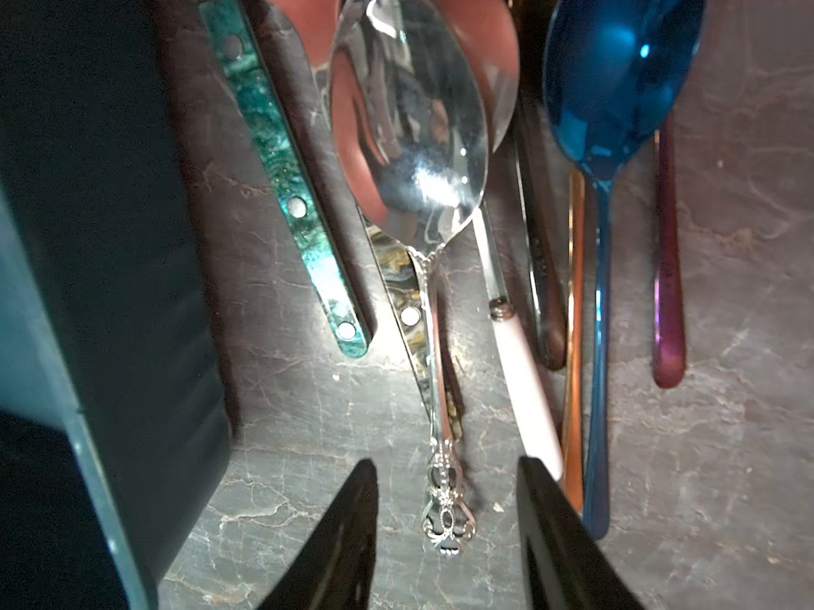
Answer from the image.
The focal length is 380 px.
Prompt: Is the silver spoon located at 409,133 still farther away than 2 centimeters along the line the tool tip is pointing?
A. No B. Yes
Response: B. Yes

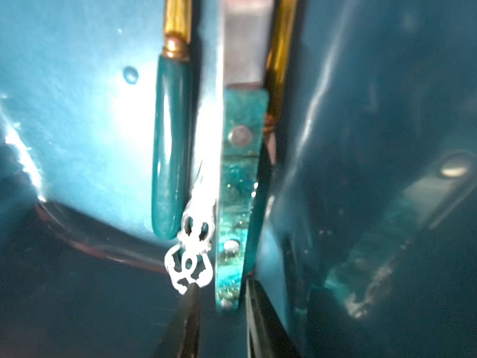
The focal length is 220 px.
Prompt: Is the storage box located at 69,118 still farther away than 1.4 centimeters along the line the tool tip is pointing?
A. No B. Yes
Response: B. Yes

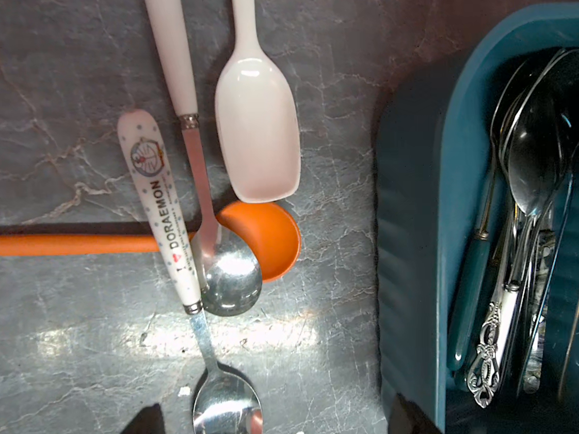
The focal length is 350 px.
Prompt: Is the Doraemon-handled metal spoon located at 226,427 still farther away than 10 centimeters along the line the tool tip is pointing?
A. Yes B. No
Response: B. No

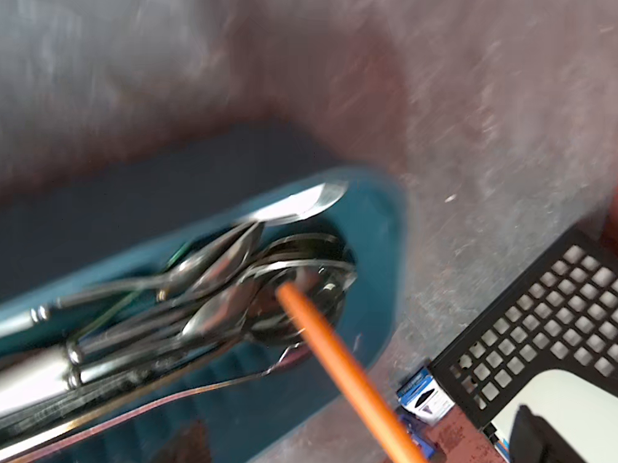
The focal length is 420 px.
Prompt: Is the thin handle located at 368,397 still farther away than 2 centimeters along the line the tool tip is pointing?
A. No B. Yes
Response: B. Yes

